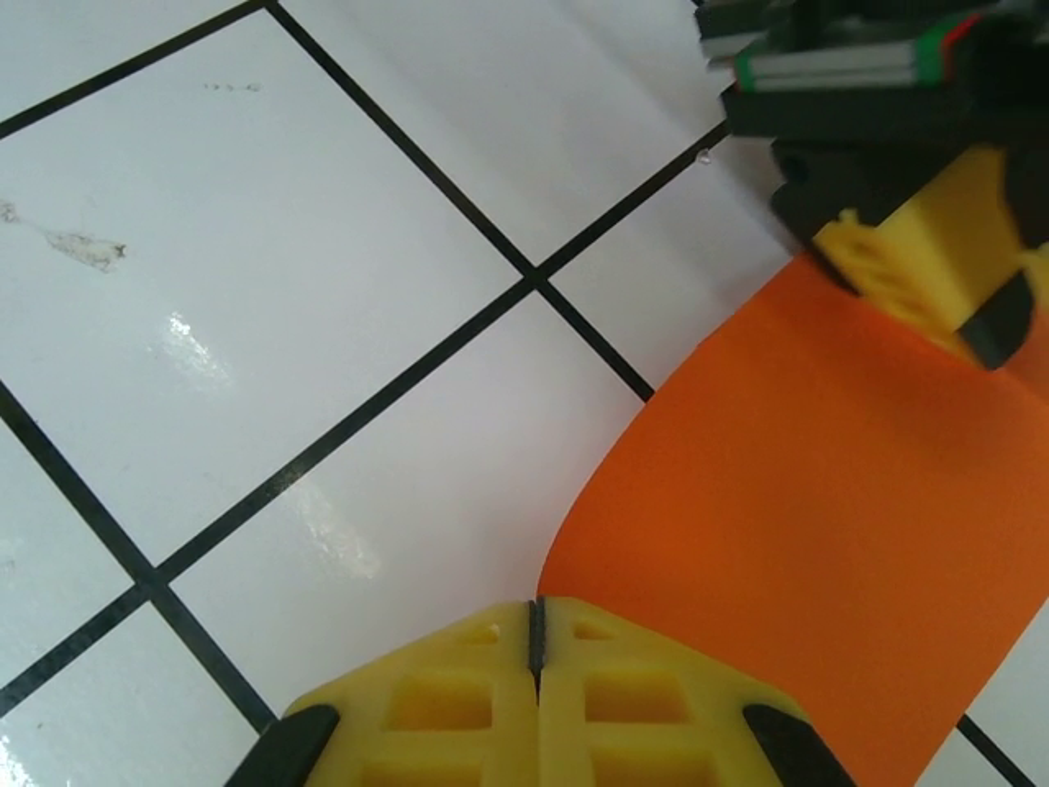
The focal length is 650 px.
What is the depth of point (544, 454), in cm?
13.9
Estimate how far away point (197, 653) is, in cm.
11.7
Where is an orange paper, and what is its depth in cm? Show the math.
Location: (821, 507)
Edge pixels: (667, 383), (1038, 606)
Apparent span = sqrt((1038 - 667)**2 + (606 - 383)**2) = 433 px
Physical span ~ 9.4 cm
Distance from the camera = focal length * physical span / apparent span = 650 * 9.4 / 433 = 14.1 cm
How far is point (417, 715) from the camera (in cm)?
7.1
